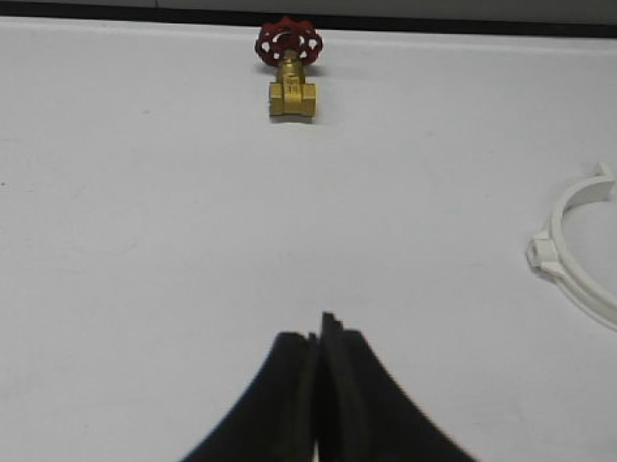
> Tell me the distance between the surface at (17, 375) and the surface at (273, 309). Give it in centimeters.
about 13.8 centimeters
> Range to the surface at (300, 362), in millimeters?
about 110 millimeters
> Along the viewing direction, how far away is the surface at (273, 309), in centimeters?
about 37.2 centimeters
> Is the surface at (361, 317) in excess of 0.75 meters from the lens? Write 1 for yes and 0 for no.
0
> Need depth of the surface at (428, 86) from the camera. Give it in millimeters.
about 524 millimeters
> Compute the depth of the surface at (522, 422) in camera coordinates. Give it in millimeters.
about 340 millimeters
